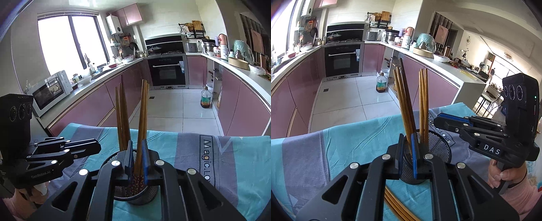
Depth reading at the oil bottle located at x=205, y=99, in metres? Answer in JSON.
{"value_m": 1.29}
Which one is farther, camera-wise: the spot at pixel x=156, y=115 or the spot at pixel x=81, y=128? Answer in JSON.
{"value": "spot at pixel x=156, y=115"}
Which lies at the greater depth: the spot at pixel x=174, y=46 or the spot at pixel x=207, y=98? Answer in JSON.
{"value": "spot at pixel x=174, y=46"}
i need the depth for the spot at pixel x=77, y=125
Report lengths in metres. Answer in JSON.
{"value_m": 0.46}
